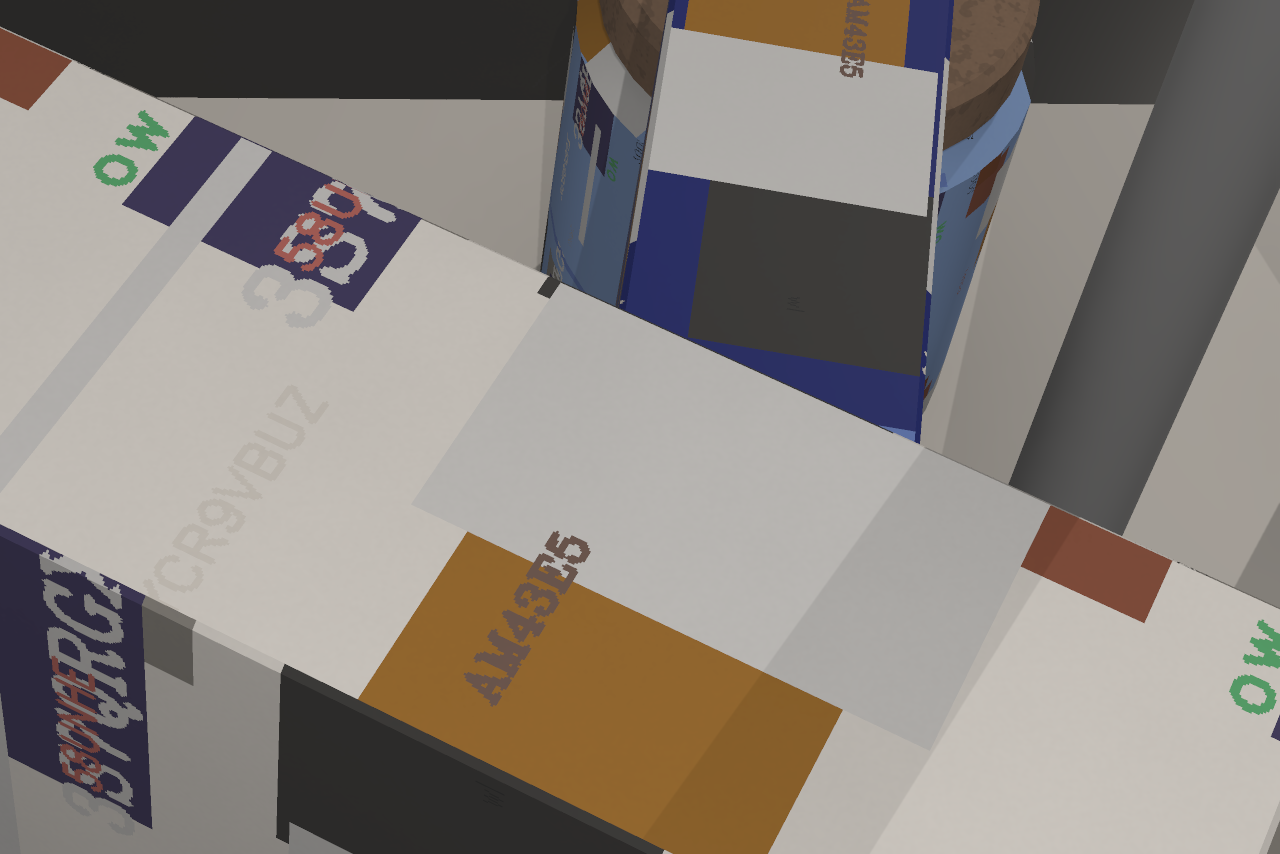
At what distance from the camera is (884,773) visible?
0.931ft

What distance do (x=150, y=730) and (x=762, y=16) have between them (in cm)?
13.5

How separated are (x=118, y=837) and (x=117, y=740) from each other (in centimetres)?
2.3

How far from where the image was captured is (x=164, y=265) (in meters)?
0.31

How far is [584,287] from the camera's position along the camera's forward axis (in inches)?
20.60

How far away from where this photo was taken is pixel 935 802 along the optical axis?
283 millimetres

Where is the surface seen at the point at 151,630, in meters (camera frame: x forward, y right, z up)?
(0.289, -0.050, -0.021)

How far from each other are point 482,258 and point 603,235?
19.1 cm

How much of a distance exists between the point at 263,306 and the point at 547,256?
23.5 centimetres

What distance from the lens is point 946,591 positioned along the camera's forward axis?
0.30 metres

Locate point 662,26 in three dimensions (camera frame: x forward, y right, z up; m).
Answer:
(0.471, 0.004, 0.067)

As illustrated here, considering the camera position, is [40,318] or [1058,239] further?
[1058,239]

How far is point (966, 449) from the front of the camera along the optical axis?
56.3 cm

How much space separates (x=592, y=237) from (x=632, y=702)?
0.23 m

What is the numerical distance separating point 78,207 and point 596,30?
191 millimetres

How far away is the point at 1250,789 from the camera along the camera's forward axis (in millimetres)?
288

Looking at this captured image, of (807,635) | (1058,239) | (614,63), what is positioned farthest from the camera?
(1058,239)

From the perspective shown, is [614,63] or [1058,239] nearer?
[614,63]

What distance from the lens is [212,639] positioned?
285mm

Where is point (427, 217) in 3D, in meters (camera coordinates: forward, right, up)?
(0.583, -0.044, 0.043)

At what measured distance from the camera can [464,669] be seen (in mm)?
285

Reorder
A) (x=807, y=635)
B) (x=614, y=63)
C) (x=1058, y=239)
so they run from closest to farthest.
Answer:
(x=807, y=635)
(x=614, y=63)
(x=1058, y=239)
